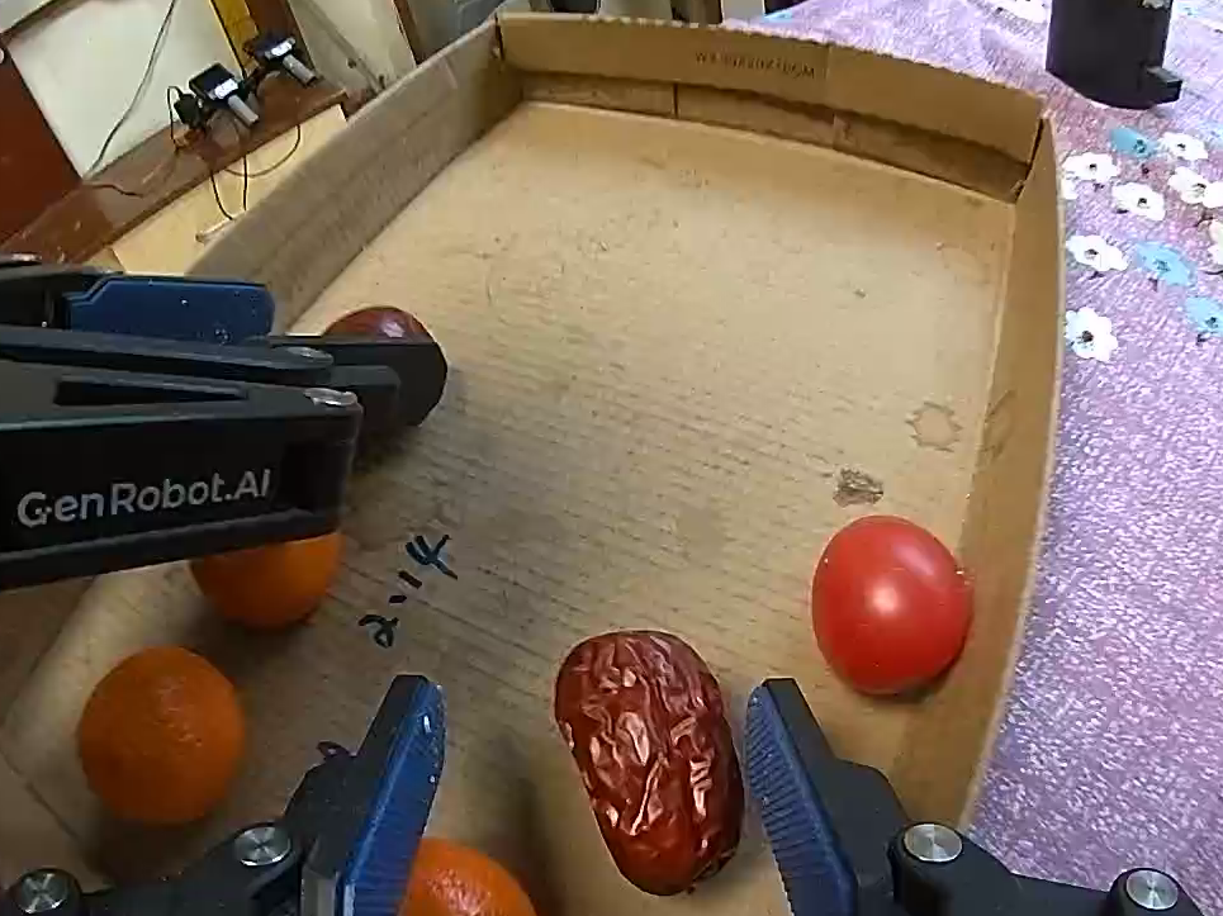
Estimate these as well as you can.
If this photo were flipped top-to-bottom, would the tomato at [889, 597] be to the left or right of the wrinkled red date at [635, 694]? Format: JSON -> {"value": "right"}
To move the view from the wrinkled red date at [635, 694] over to the tomato at [889, 597], should the frame pan left or right? Format: JSON -> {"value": "right"}
